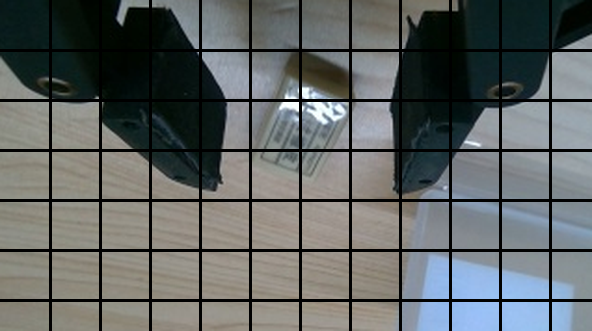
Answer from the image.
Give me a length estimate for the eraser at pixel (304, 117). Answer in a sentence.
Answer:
It measures roughly 1.3 in.
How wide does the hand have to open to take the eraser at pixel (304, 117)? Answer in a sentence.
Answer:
That'd be about 0.9 in.
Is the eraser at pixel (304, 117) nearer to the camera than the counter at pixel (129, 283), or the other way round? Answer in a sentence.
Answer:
That's the eraser.
